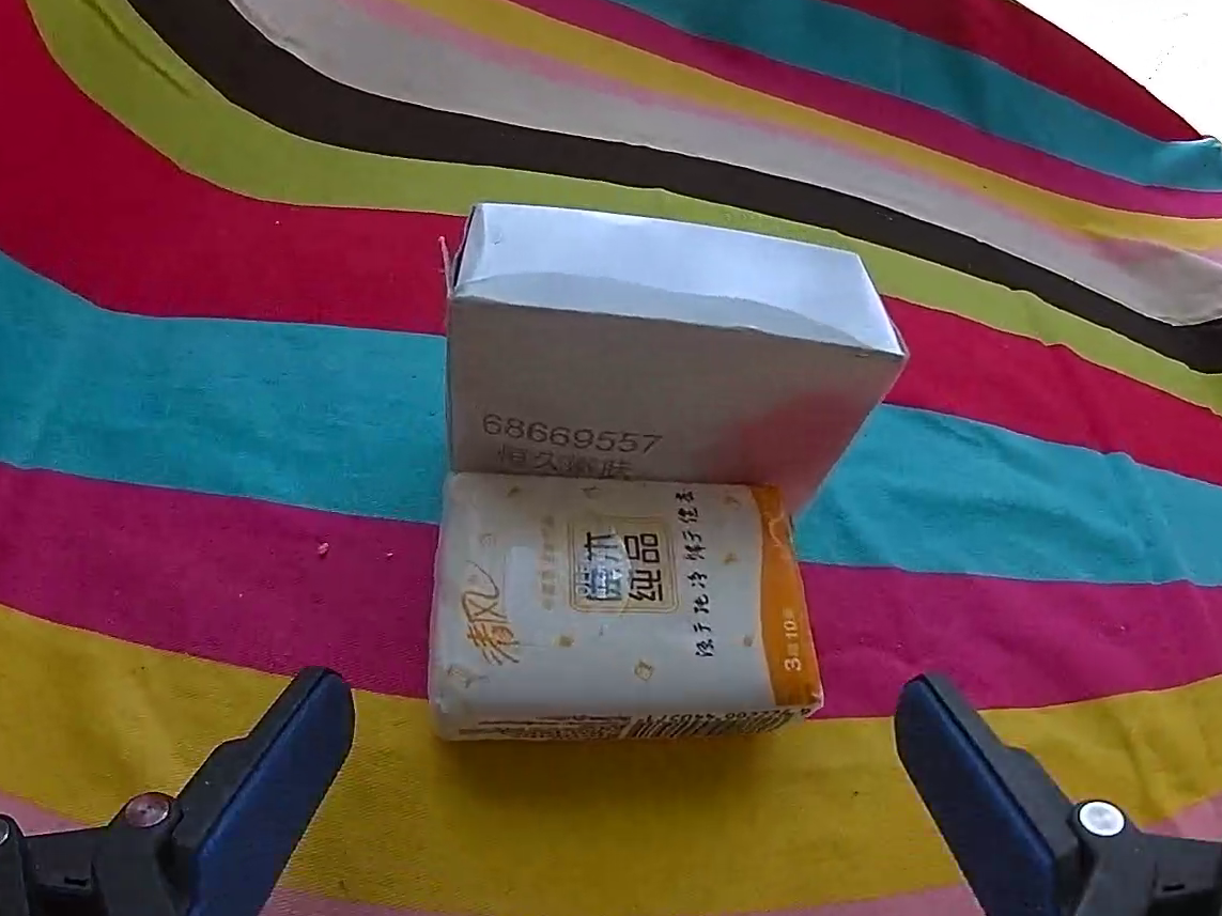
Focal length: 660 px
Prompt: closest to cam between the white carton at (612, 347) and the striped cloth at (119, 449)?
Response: The white carton is closer to the camera.

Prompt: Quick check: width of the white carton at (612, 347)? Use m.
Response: Approximately 0.053 meters.

